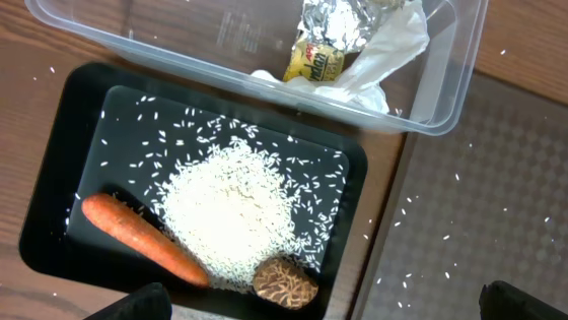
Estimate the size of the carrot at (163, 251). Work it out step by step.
Actual size ≈ 13.3 cm
Opposite edges: (85, 199), (208, 281)
Size in the image = √((208 - 85)² + (281 - 199)²) = 148 px
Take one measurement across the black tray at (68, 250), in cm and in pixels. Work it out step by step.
Actual size ≈ 28.0 cm
Opposite edges: (43, 159), (343, 247)
Size in the image = √((343 - 43)² + (247 - 159)²) = 313 px
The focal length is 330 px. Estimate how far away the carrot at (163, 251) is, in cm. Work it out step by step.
Depth = focal length · actual size / size in the image = 330 · 13.3 / 148 = 29.7 cm
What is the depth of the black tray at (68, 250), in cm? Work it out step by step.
Depth = focal length · actual size / size in the image = 330 · 28.0 / 313 = 29.5 cm
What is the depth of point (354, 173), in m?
0.336
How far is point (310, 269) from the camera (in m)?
0.341
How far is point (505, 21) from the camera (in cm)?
36.3
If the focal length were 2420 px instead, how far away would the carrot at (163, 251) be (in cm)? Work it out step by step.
Depth = focal length · actual size / size in the image = 2420 · 13.3 / 148 = 217.5 cm
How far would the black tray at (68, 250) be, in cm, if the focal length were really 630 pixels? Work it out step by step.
Depth = focal length · actual size / size in the image = 630 · 28.0 / 313 = 56.4 cm
